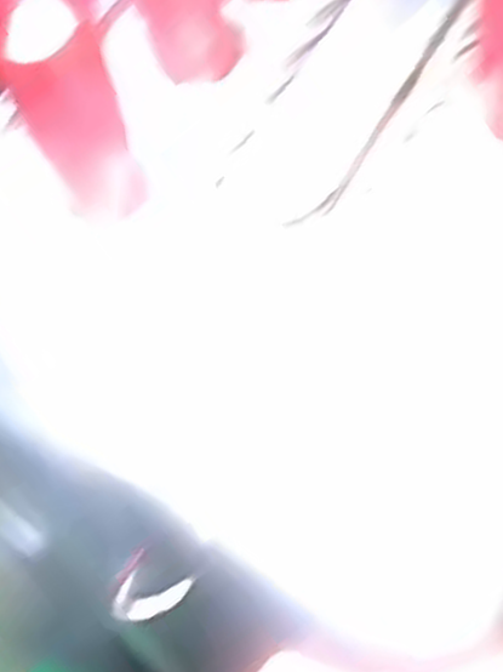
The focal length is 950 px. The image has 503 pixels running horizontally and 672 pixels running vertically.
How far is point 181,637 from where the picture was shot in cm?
91.7

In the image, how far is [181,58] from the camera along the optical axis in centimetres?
85.0

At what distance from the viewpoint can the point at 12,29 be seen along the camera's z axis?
66.7 centimetres

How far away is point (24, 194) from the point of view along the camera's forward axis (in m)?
0.871

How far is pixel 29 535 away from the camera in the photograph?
66.0 cm

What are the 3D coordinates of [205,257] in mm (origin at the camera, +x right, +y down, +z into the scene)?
(-42, -73, 946)

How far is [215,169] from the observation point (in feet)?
3.084

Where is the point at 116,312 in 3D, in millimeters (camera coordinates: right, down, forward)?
(-122, -19, 907)

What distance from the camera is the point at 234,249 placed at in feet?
3.136

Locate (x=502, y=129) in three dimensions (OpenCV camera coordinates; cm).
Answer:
(20.8, -16.9, 78.9)

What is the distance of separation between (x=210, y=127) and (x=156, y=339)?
204mm

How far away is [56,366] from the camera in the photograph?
88.0 centimetres

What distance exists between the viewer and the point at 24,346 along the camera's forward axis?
871 mm
